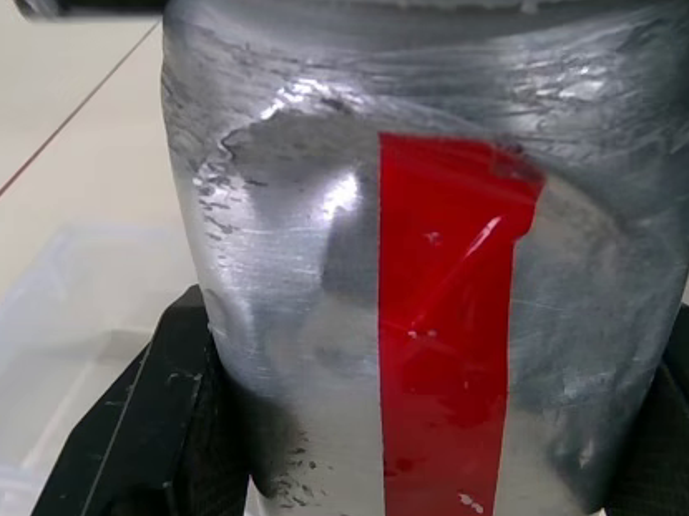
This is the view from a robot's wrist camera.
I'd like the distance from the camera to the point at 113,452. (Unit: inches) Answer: 2.4
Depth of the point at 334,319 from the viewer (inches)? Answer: 2.3
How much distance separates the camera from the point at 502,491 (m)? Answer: 0.068
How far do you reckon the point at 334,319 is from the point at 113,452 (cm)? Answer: 2.5
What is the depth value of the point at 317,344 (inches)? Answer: 2.4
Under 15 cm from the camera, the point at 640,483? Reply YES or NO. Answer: YES
